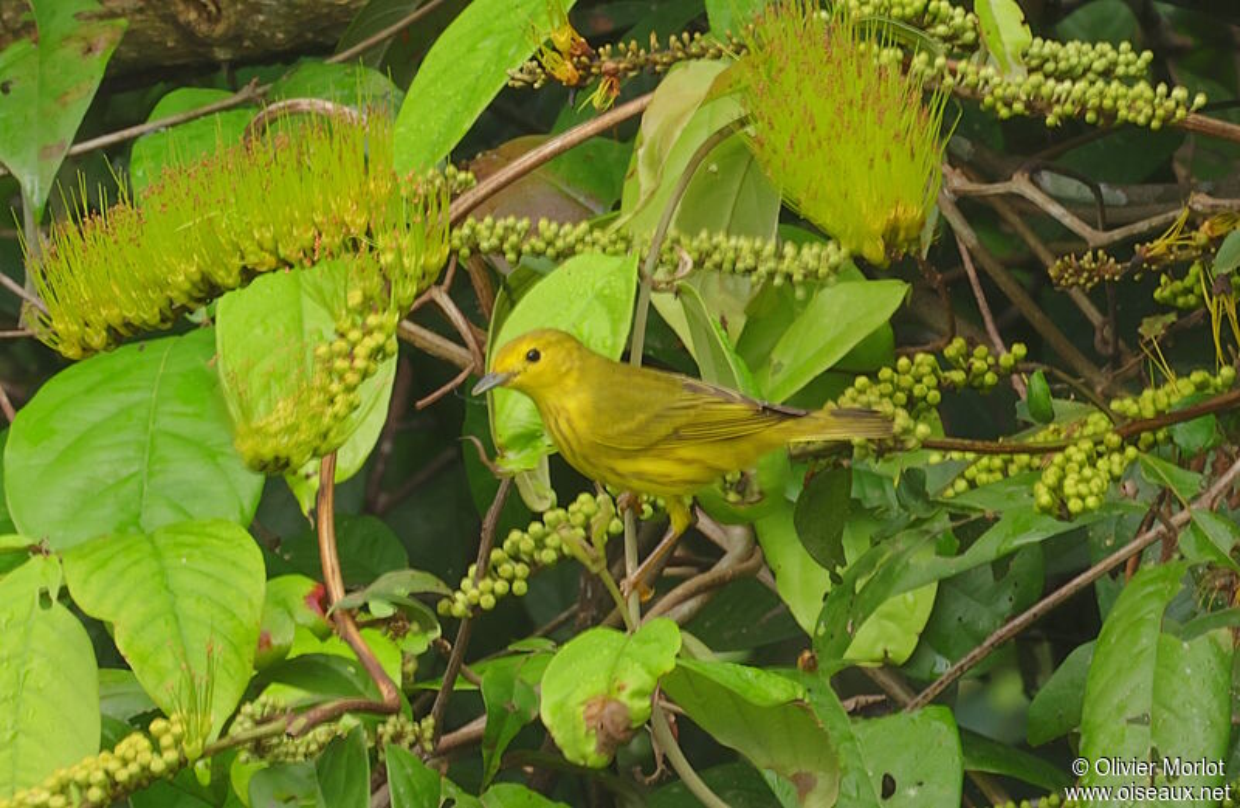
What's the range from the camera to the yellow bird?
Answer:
Approximately 77.4 centimeters.
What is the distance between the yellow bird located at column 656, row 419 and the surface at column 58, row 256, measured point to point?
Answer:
17.5 centimeters or so.
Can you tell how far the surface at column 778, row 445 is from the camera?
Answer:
That's 76.0 centimeters.
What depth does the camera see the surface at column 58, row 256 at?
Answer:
75.1 centimeters, roughly.
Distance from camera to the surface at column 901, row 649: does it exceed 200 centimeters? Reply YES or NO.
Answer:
NO
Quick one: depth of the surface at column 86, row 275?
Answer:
Around 74.0 centimeters.
